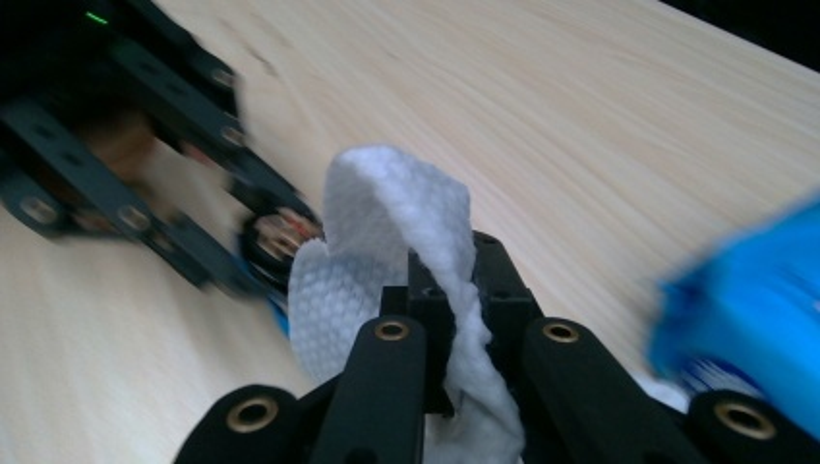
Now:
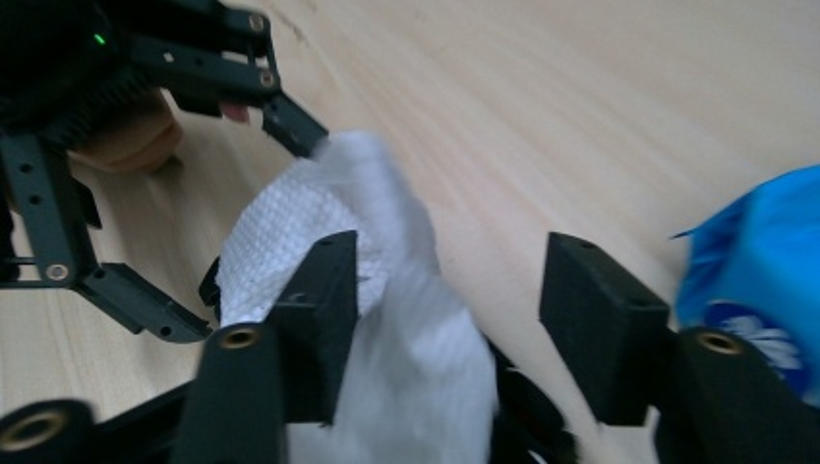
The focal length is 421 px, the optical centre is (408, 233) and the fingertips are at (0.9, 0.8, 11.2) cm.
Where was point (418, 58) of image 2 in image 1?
[391, 99]
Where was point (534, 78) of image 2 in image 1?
[504, 124]
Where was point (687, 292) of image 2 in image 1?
[661, 341]
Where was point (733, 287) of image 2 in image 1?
[706, 339]
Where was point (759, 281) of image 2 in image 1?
[730, 335]
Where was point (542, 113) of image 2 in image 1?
[511, 158]
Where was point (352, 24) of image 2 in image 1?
[325, 62]
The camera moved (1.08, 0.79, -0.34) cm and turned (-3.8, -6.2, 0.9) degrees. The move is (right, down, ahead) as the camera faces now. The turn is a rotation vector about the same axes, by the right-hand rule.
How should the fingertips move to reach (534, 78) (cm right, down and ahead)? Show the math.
Match in image 1: (504, 124)
Lens distortion: small
With the camera's turn undone = (504, 124) rotated by (3.8, 6.2, -0.9) degrees = (554, 88)
Disparity in x = 554 − 534 = 20 px
Pixels from centre = 554 − 408 = 146 px
Depth = (focal length × move right − pixels from centre × move ahead) ÷ disparity = (421 × 1.08 − 146 × (-0.34)) ÷ 20 = (454.68 − (-49.64)) ÷ 20 = 504.32 ÷ 20 = 25.2 cm
Right of the camera = (x − centre x) × depth ÷ focal length = (534 − 408) × 25.2 ÷ 421 = 7.5 cm
Down from the camera = (y − centre y) × depth ÷ focal length = (78 − 233) × 25.2 ÷ 421 = -9.3 cm
From the fingertips = (right, down, depth) − fingertips = (7.5, -9.3, 25.2) − (0.9, 0.8, 11.2) = (6.6, -10.1, 14.0) cm
If I closed now, would that point be between the fingertips? no
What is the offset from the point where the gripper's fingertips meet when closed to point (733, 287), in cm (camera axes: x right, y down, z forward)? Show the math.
Match in image 1: (706, 339)
Lens distortion: small
With the camera's turn undone = (706, 339) rotated by (3.8, 6.2, -0.9) degrees = (777, 312)
Disparity in x = 777 − 733 = 44 px
Pixels from centre = 777 − 408 = 369 px
Depth = (focal length × move right − pixels from centre × move ahead) ÷ disparity = (421 × 1.08 − 369 × (-0.34)) ÷ 44 = (454.68 − (-125.46)) ÷ 44 = 580.14 ÷ 44 = 13.2 cm
Right of the camera = (x − centre x) × depth ÷ focal length = (733 − 408) × 13.2 ÷ 421 = 10.2 cm
Down from the camera = (y − centre y) × depth ÷ focal length = (287 − 233) × 13.2 ÷ 421 = 1.7 cm
From the fingertips = (right, down, depth) − fingertips = (10.2, 1.7, 13.2) − (0.9, 0.8, 11.2) = (9.3, 0.9, 2.0) cm
If I closed now, would that point be between the fingertips? no
